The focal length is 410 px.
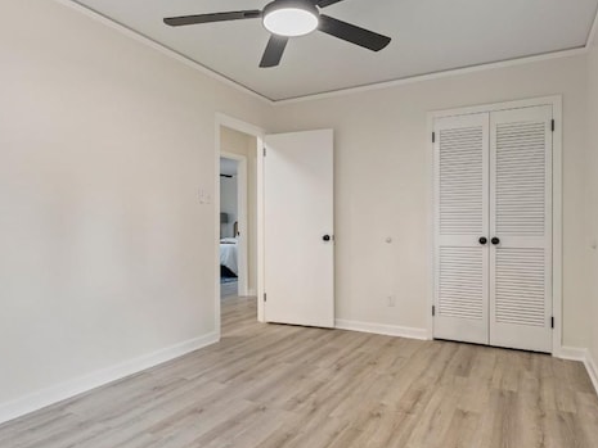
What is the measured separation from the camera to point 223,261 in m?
8.45

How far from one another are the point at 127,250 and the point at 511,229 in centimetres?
325

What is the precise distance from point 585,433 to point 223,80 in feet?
12.8

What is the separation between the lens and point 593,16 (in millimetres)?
2889

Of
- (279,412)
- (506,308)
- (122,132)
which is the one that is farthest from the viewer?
(506,308)

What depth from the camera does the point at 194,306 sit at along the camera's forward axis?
369cm

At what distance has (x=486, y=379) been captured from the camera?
297 centimetres

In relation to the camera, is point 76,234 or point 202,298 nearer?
point 76,234

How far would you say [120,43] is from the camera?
3045mm

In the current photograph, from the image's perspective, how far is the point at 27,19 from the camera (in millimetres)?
2471

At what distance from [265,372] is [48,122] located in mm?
2285

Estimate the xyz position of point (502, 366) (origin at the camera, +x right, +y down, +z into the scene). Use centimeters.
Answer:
(162, 114, 324)

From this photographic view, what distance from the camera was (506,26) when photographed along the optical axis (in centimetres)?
304

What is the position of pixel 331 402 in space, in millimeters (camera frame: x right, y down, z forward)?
(205, 1144, 2585)

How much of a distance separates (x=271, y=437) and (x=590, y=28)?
3.59 m

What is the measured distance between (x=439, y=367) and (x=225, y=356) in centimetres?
177

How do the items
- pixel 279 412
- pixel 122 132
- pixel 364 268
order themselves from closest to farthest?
pixel 279 412 < pixel 122 132 < pixel 364 268

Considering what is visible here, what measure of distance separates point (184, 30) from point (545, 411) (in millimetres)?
3563

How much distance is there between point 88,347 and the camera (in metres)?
2.78

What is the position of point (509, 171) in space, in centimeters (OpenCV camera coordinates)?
(188, -47, 366)

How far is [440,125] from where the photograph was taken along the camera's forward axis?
3964 mm

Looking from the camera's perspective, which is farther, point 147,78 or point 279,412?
point 147,78
